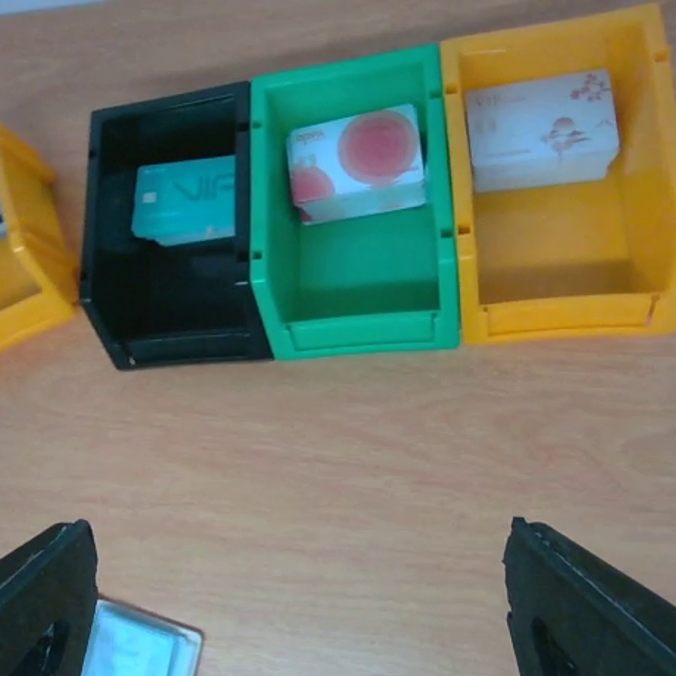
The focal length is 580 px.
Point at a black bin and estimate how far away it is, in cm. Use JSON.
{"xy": [177, 304], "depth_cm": 44.7}
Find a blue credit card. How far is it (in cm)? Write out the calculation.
Location: (184, 205)
Edge pixels: (180, 162), (189, 243)
Size in the image = sqrt((189 - 180)^2 + (243 - 162)^2) = 81 px
Actual size ≈ 6.0 cm
Depth = focal length * actual size / size in the image = 580 * 6.0 / 81 = 43.0 cm
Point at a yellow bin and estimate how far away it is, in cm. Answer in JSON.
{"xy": [595, 257], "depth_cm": 37.3}
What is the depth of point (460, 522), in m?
0.366
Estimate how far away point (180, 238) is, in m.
0.436
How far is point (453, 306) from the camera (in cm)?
33.9
